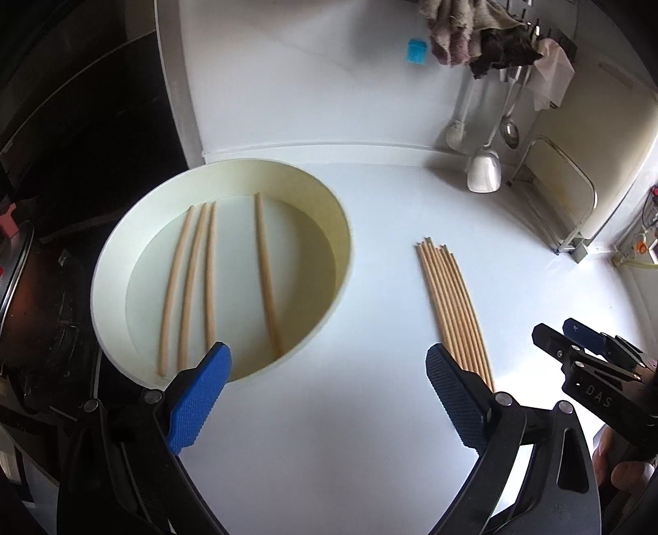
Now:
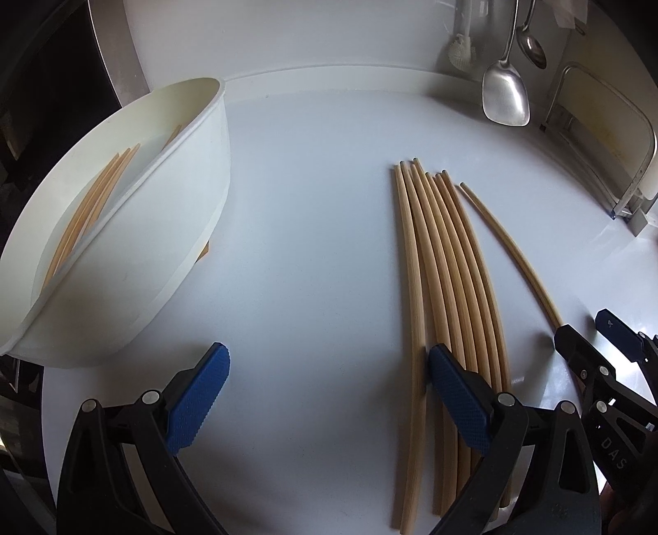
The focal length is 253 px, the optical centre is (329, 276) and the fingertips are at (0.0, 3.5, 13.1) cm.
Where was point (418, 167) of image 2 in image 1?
[431, 244]
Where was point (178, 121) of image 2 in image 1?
[254, 189]
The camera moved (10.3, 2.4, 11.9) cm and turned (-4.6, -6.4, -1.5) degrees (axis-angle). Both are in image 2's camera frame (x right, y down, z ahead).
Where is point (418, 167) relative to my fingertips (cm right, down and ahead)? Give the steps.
In image 1: (431, 244)
Lens distortion: too large to triangulate
Estimated depth ≈ 18.3 cm
Right of the camera ≈ 7.2 cm
Down from the camera ≈ -8.8 cm
Offset = (right, down, depth) - fingertips = (7.2, -8.8, 18.3) - (0.0, 3.5, 13.1) = (7.2, -12.3, 5.2) cm
Would closing now pinch that exact spot? no
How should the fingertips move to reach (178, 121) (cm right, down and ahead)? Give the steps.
In image 1: (254, 189)
Lens distortion: too large to triangulate
Estimated depth ≈ 20.0 cm
Right of the camera ≈ -16.3 cm
Down from the camera ≈ -16.8 cm
Offset = (right, down, depth) - fingertips = (-16.3, -16.8, 20.0) - (0.0, 3.5, 13.1) = (-16.3, -20.3, 6.9) cm
Would closing now pinch that exact spot? no
